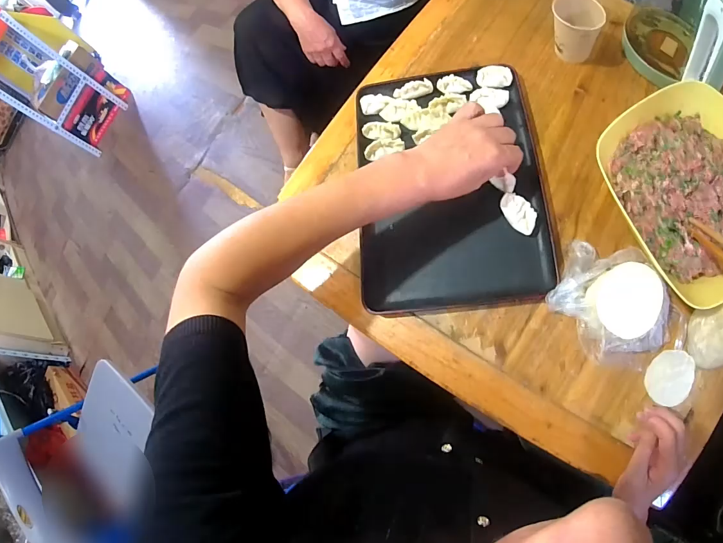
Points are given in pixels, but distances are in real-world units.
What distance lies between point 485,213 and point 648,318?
0.733ft

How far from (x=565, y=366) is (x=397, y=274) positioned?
22.5cm

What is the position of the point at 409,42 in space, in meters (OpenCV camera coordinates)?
(0.069, -0.351, 0.531)

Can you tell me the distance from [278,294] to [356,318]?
0.78 m

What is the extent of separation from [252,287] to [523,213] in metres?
0.30

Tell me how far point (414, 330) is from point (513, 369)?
0.12 metres

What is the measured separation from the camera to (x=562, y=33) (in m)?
0.40

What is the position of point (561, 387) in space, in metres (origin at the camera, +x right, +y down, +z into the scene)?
(0.223, 0.136, 0.393)

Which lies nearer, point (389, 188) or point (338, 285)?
point (389, 188)

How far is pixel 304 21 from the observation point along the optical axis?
2.226 ft

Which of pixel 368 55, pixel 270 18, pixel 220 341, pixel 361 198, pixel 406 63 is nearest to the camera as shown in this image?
pixel 220 341

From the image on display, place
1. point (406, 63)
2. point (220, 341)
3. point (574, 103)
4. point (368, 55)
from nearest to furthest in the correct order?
point (220, 341)
point (574, 103)
point (406, 63)
point (368, 55)

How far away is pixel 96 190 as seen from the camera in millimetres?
1654

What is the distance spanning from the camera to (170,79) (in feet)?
5.42

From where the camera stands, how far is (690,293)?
311mm

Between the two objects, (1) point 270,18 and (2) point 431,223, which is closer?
(2) point 431,223

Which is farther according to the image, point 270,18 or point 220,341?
point 270,18

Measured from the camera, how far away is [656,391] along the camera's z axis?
351 millimetres

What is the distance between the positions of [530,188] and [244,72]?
0.68 metres

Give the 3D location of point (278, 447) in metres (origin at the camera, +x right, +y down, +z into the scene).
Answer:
(-0.265, 0.550, 1.129)

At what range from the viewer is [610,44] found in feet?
1.41

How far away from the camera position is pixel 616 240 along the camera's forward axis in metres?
0.40

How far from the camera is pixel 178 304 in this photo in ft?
1.05
